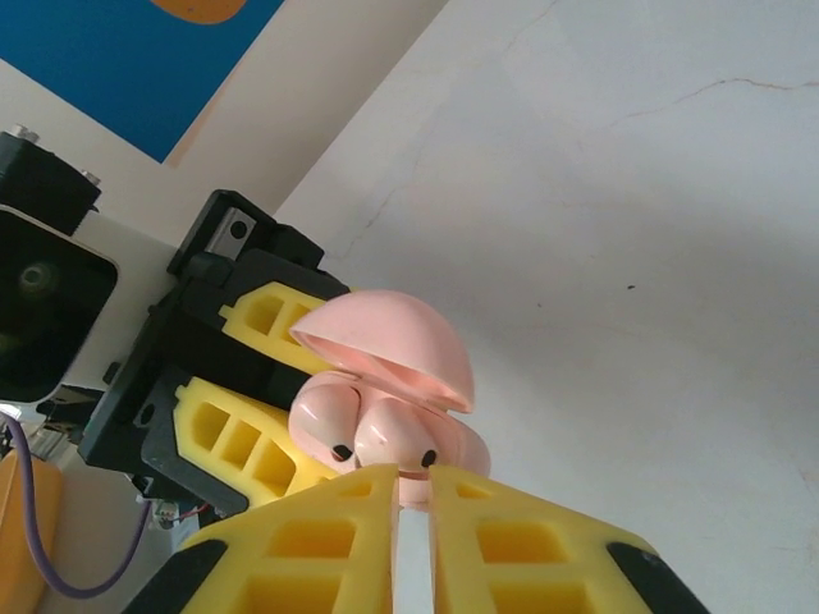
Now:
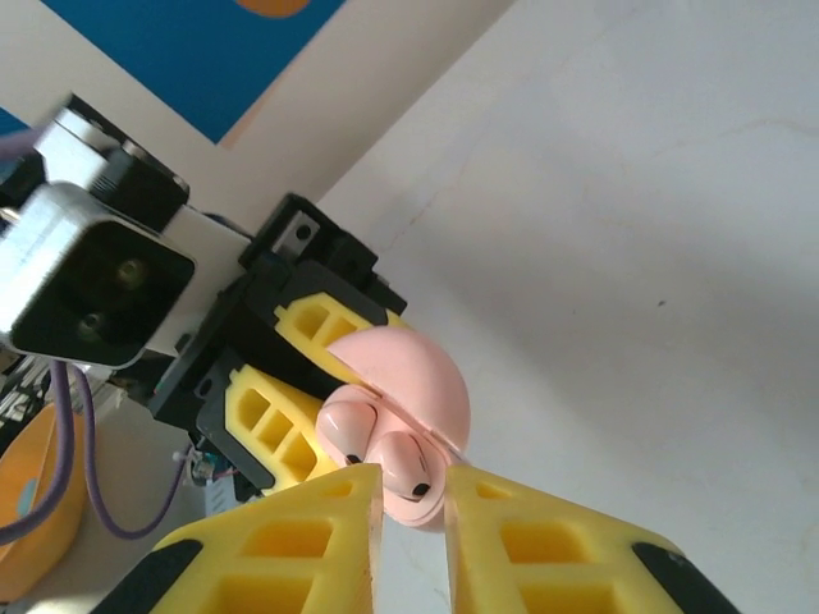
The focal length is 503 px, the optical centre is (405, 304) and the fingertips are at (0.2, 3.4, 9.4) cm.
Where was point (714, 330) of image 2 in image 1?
[690, 312]
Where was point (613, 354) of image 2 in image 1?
[585, 349]
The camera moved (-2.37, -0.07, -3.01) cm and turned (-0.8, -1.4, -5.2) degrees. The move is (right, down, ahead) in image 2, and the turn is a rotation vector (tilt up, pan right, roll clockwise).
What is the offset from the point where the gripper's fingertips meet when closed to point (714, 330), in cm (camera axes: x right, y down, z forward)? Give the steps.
Same point in image 1: (690, 312)
Lens distortion: small
Corrected for the turn = (690, 312) rotated by (0.8, 1.4, 5.2) degrees = (705, 332)
Parallax in x = 705 - 714 = -9 px, too small to triangulate
Estimated depth: about 27.3 cm
Right of the camera: about 17.0 cm
Down from the camera: about 1.4 cm
From the fingertips = (right, down, depth) - fingertips = (17.0, 1.4, 27.3) - (0.2, 3.4, 9.4) = (16.8, -2.0, 17.9) cm
Between the fingers? no
